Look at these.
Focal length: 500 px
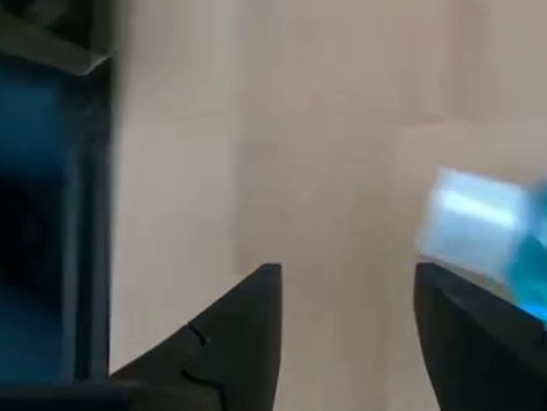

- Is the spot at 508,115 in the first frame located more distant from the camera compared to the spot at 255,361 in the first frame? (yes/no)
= Yes.
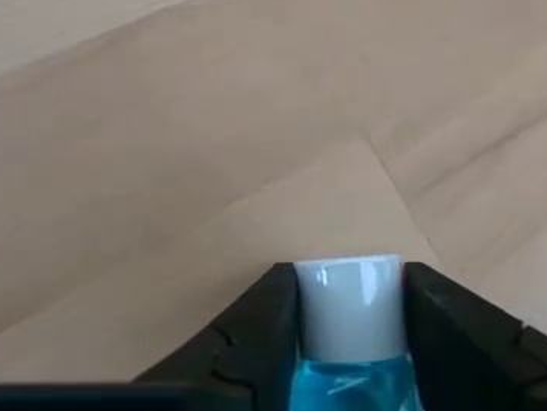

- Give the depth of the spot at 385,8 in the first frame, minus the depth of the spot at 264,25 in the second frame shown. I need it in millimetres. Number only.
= 28
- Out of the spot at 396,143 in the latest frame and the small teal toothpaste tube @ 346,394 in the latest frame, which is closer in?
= small teal toothpaste tube @ 346,394 in the latest frame
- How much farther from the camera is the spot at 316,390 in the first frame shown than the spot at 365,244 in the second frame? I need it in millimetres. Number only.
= 33
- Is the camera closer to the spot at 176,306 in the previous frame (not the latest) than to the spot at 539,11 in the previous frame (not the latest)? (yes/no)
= No.
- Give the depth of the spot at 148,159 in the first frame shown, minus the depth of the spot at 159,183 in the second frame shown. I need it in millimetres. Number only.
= 62
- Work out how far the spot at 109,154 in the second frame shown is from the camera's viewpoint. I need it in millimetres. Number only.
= 100
